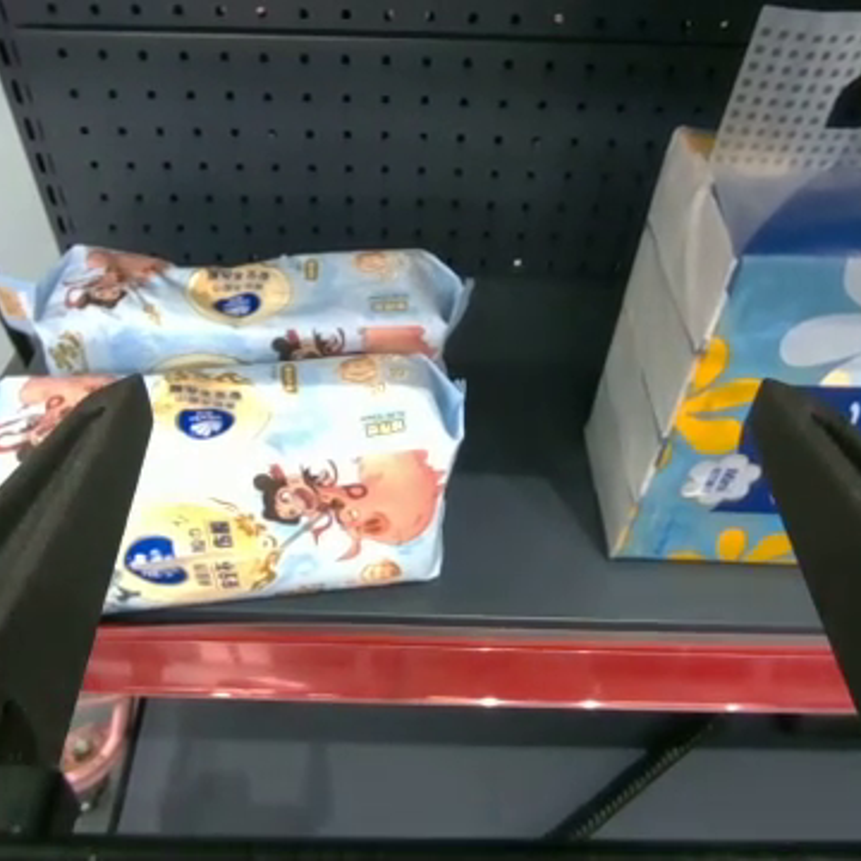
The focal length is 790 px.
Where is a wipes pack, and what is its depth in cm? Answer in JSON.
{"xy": [127, 314], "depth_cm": 39.8}
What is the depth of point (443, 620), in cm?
40.5
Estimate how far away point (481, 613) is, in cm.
40.9
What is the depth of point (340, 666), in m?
0.40
